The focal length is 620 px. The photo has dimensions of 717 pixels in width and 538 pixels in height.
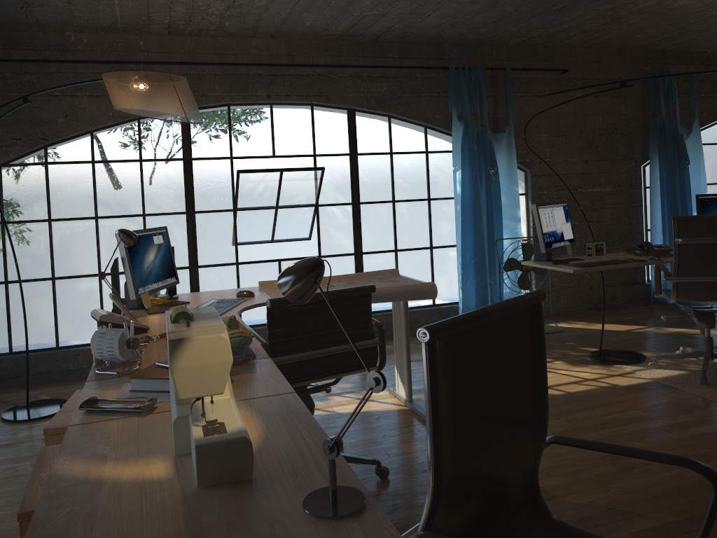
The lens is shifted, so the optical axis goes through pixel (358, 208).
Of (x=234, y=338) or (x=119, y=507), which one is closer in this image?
(x=119, y=507)

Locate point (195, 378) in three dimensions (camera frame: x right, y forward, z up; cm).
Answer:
(-30, 115, -32)

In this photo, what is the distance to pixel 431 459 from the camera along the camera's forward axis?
1056 millimetres

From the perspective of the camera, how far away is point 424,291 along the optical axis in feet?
10.6

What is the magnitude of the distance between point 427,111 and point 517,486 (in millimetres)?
4267

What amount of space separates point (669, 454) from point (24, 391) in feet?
13.9

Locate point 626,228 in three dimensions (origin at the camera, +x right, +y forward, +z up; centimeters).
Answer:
(261, 603, -19)

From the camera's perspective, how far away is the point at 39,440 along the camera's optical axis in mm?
3331

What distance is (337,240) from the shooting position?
16843 millimetres

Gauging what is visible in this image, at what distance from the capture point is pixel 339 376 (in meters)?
2.55

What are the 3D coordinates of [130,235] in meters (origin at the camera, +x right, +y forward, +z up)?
(-0.99, 2.69, -0.12)

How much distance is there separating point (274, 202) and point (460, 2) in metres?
14.0

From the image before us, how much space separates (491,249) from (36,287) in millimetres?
17590

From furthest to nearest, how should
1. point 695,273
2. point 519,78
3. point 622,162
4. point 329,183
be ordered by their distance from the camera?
point 329,183, point 622,162, point 519,78, point 695,273

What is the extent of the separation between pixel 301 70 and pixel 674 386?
3470 millimetres

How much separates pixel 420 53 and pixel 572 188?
1.94m

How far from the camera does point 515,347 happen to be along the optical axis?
1.28 m

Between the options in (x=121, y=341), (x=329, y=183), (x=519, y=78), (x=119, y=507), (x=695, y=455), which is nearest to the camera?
(x=119, y=507)

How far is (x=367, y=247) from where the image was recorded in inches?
643

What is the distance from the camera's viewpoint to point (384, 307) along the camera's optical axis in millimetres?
18775

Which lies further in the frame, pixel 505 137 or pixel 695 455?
pixel 505 137

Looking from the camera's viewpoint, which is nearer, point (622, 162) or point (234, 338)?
point (234, 338)

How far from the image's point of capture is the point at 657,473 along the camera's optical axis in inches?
103
